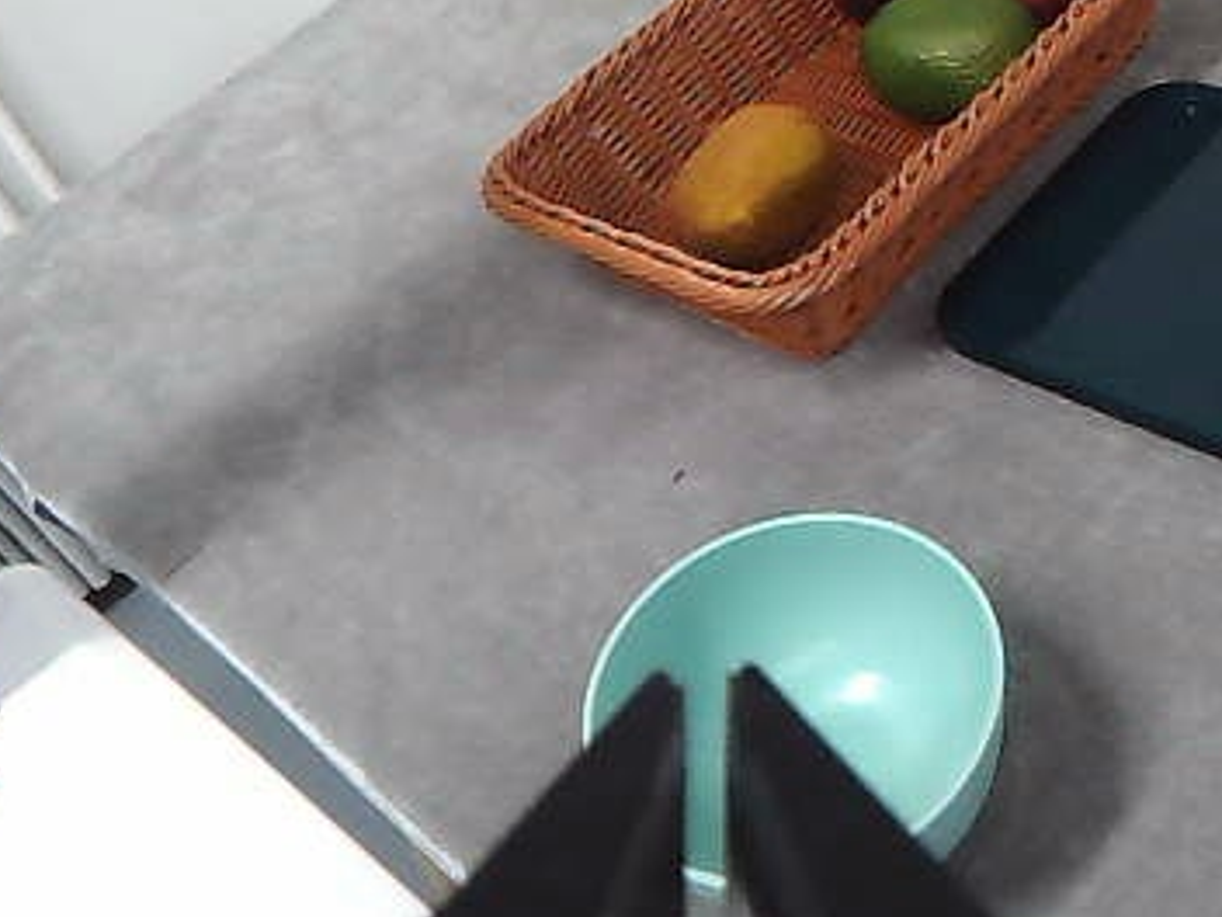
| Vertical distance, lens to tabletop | 40.4cm |
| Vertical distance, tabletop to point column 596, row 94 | 5.7cm |
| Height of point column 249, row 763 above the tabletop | 0.0cm |
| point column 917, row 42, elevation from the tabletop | 5.4cm |
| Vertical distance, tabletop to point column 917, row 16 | 5.9cm |
